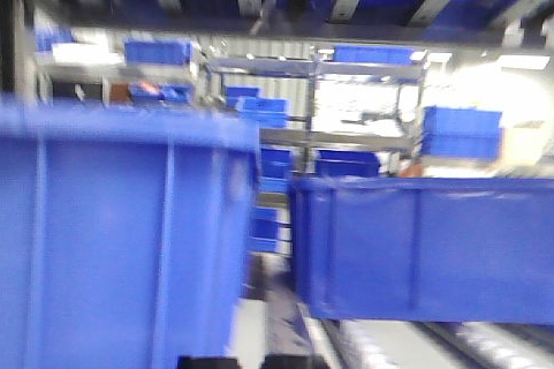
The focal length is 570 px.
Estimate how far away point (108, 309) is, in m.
0.31
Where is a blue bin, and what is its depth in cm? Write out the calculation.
Pixel: (426, 249)
Opposite edges: (452, 321), (453, 179)
Span in pixels = sqrt((453 - 452)^2 + (321 - 179)^2) = 142 px
Actual span: about 16.9 cm
Depth = focal length * actual span / span in pixels = 570 * 16.9 / 142 = 67.8 cm
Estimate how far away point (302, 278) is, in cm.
71.6
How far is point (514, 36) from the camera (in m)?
0.97
